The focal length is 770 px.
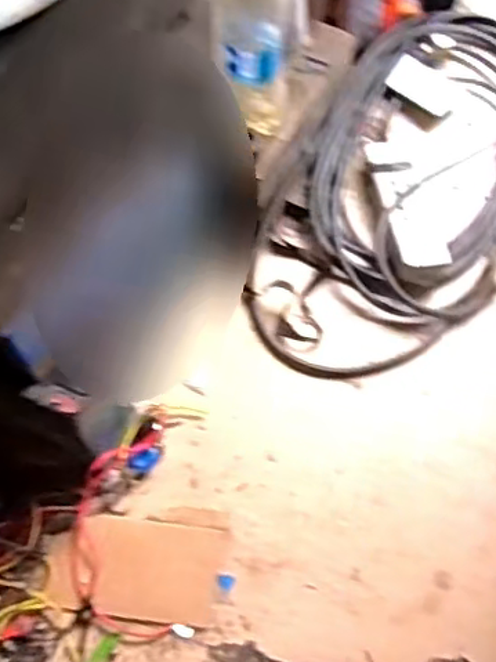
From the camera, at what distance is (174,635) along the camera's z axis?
2.419 ft

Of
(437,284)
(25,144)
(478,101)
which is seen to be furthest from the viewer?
(478,101)

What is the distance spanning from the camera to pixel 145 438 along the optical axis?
2.627 ft

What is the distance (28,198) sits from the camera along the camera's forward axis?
0.50 meters

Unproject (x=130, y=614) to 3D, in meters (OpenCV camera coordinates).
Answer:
(-0.113, 0.272, 0.744)

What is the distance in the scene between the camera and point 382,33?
1.04 meters

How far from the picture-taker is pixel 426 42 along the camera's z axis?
105.0cm

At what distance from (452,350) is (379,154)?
0.28 m

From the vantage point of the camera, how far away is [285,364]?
0.86m

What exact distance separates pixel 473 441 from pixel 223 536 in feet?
0.92

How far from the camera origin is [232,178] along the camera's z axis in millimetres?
829

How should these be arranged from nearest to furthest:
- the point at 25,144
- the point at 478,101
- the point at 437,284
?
the point at 25,144 → the point at 437,284 → the point at 478,101

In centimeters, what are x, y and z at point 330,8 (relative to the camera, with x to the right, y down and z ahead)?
(11.0, -42.5, 101.8)

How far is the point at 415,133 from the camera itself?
1.00 metres

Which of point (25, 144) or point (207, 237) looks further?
point (207, 237)

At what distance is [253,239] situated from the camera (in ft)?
2.89

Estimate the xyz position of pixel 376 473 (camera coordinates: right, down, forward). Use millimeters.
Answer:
(134, 148, 805)

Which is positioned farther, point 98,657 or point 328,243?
point 328,243

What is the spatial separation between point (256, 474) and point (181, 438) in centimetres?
8.8

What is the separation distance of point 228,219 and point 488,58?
0.47 meters

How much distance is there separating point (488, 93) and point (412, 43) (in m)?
0.12

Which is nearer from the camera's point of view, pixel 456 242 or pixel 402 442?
pixel 402 442

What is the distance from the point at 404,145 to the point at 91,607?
661 mm
